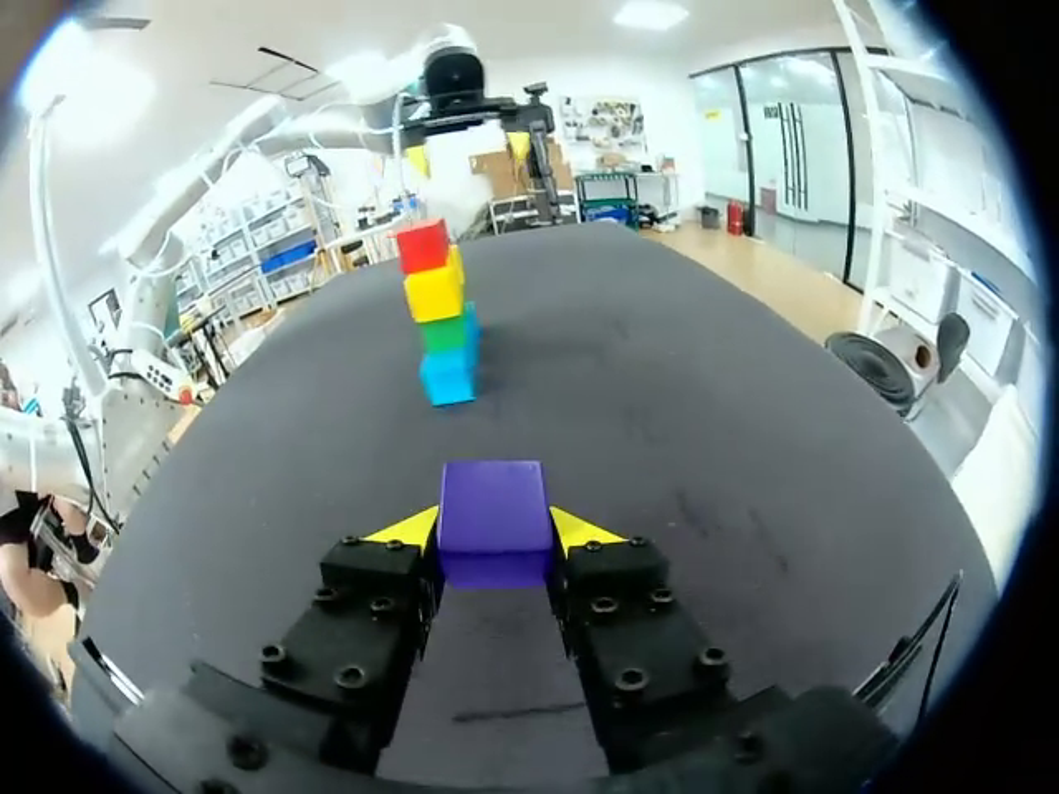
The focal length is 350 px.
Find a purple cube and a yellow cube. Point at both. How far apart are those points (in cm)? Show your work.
Purple cube: at (493, 520), depth ≈ 9.2 cm
Yellow cube: at (432, 290), depth ≈ 21.7 cm
Gap across the image ≈ 10.8 cm
Depth gap = 21.7 − 9.2 = 12.5 cm
Straight-line distance = √(gap across the image² + depth gap²) = √(10.8² + 12.5²) = 16.5 cm
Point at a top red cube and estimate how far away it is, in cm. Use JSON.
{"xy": [424, 240], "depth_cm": 21.2}
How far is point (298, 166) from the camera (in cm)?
296.9
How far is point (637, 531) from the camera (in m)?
0.140
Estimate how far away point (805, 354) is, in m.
0.217
